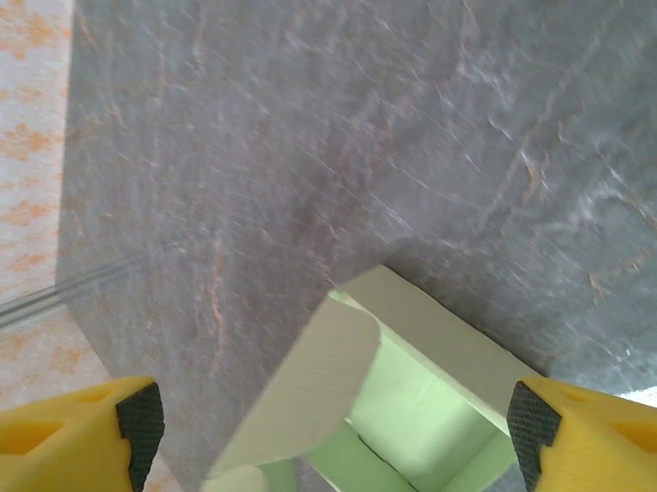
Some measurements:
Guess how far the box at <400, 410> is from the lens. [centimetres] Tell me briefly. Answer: Relative to the camera, the box at <400, 410> sits at a depth of 25.8 cm.
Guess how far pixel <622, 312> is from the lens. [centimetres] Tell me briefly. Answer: Relative to the camera, pixel <622, 312> sits at a depth of 16.0 cm.
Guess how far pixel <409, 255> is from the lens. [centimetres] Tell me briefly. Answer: Relative to the camera, pixel <409, 255> sits at a depth of 21.5 cm.
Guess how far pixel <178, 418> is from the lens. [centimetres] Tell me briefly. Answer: Relative to the camera, pixel <178, 418> sits at a depth of 54.5 cm.
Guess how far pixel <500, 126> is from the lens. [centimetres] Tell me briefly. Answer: Relative to the camera, pixel <500, 126> sits at a depth of 16.5 cm.
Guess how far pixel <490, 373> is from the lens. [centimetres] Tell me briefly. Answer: Relative to the camera, pixel <490, 373> sits at a depth of 18.0 cm.
